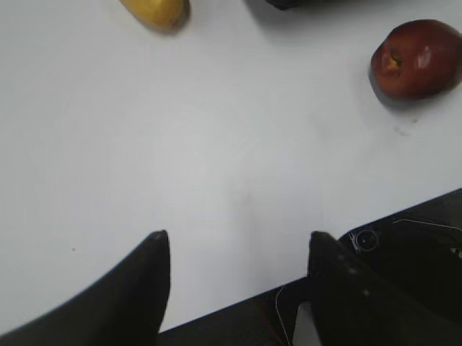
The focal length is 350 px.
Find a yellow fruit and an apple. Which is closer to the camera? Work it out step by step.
Yellow fruit: at (157, 11), depth ~ 34.8 cm
Apple: at (417, 57), depth ~ 29.5 cm
Comparison: 29.5 < 34.8
Closer to the camera: apple
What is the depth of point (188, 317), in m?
0.322
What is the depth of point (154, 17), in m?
0.353
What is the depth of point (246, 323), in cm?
101.9
